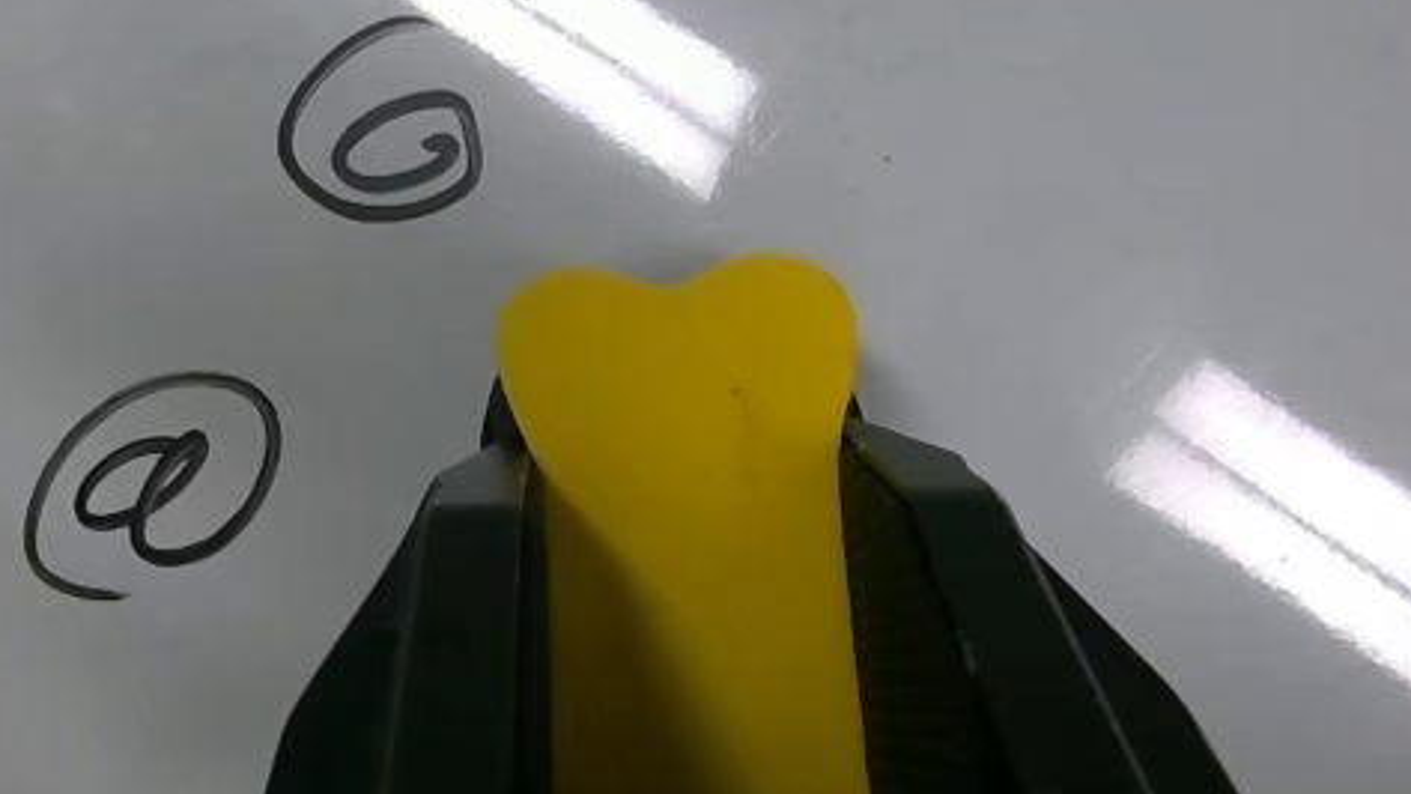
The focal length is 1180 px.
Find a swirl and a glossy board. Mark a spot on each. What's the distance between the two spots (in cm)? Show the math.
Swirl: at (448, 156), depth ≈ 13.6 cm
Glossy board: at (117, 22), depth ≈ 14.4 cm
Offset in the image plane ≈ 4.5 cm
Depth offset = 14.4 − 13.6 = 0.8 cm
Distance = √(offset in the image plane² + depth offset²) = √(4.5² + 0.8²) = 4.6 cm
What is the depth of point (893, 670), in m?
0.079
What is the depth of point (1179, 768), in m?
0.065
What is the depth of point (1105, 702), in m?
0.066
